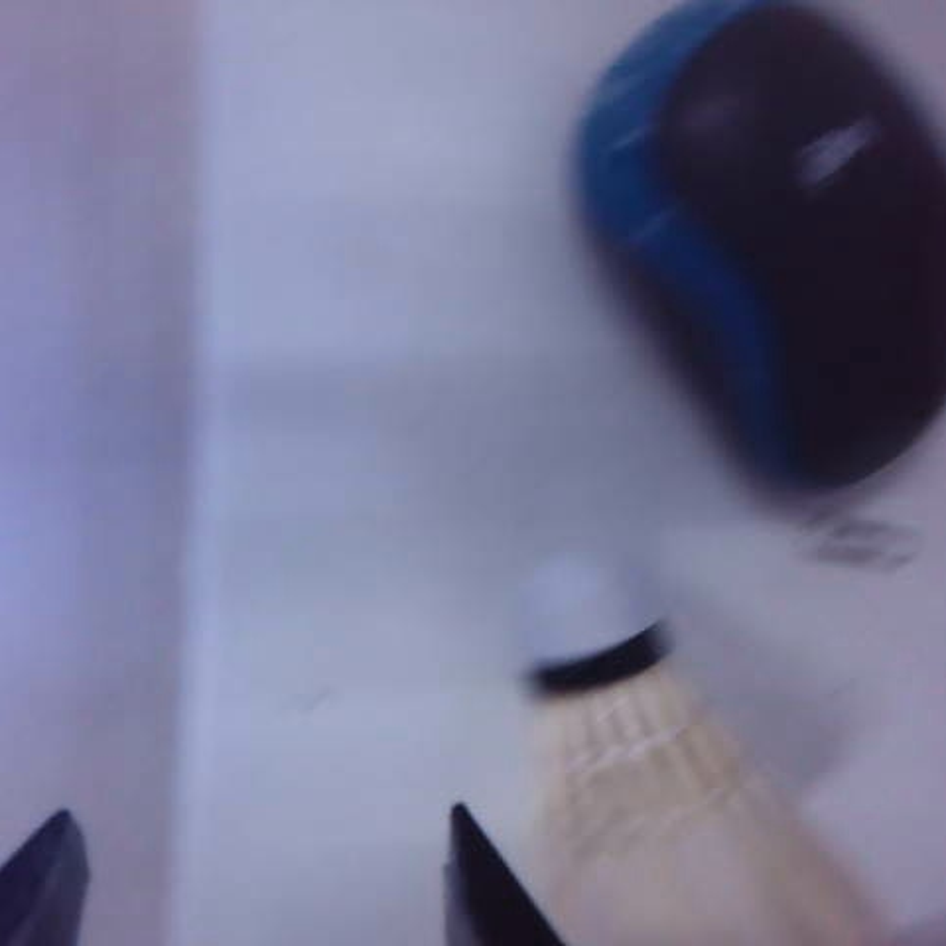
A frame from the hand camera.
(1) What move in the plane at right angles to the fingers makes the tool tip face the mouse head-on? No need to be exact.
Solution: right: 7 cm, up: 5 cm
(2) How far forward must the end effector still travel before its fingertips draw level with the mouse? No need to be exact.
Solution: 9 cm
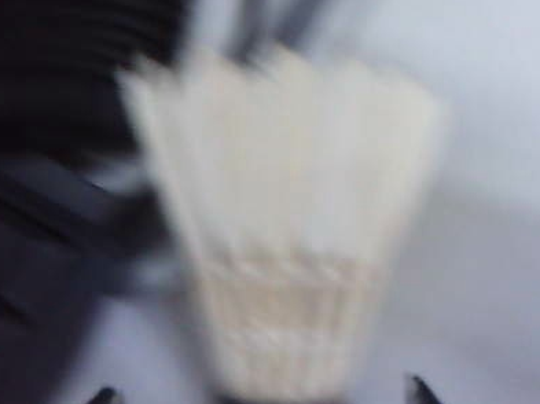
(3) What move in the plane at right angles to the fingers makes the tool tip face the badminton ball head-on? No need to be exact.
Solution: right: 0 cm, up: 2 cm
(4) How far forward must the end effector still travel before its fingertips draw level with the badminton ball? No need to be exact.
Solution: 3 cm
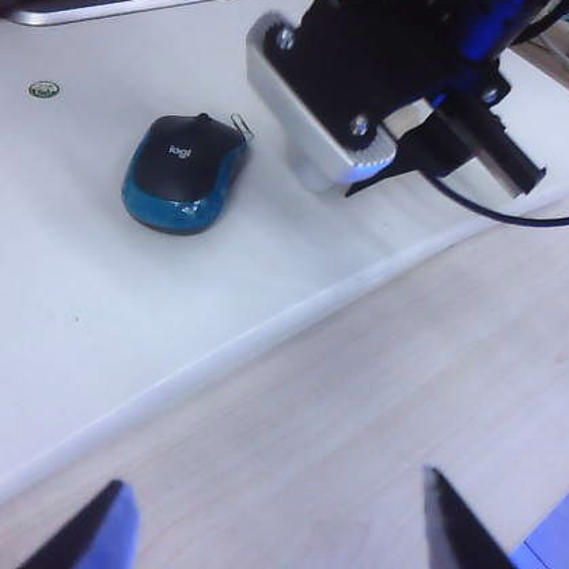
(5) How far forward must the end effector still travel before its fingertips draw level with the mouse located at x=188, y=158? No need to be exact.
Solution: 25 cm
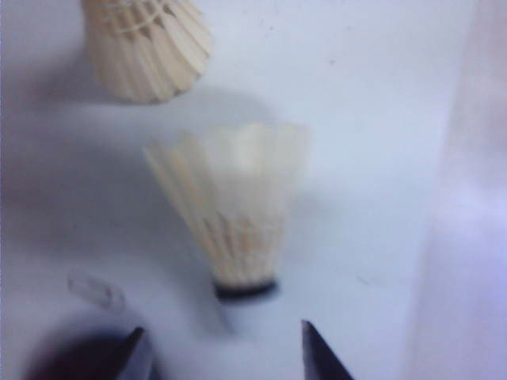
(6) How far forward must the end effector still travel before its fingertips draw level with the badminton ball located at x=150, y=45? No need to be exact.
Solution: 10 cm
